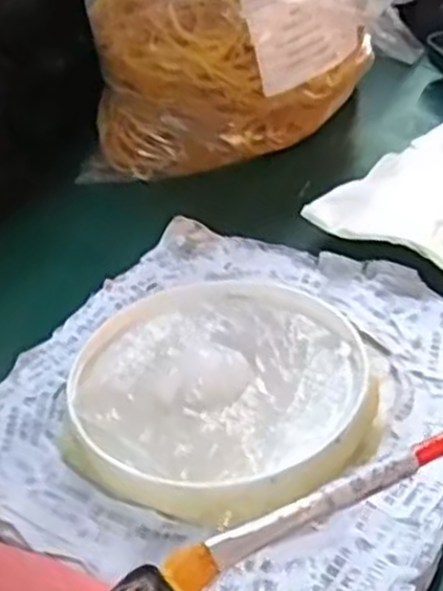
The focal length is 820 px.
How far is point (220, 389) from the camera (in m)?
0.33
